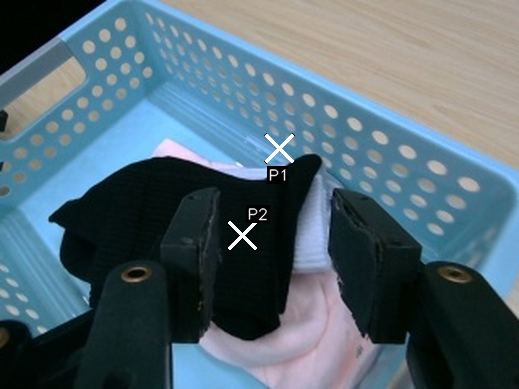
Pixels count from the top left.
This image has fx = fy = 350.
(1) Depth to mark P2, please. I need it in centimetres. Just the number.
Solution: 19.6
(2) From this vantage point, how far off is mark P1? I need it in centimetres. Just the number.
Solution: 25.8
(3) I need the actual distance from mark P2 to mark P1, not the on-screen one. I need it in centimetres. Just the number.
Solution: 8.8
